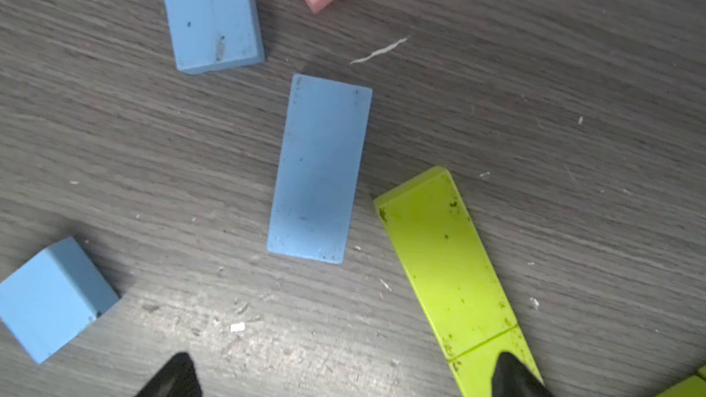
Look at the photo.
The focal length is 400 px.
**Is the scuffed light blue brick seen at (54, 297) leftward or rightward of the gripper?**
left

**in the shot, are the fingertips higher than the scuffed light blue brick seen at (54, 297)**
no

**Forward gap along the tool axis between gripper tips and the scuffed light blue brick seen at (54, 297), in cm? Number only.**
3.9

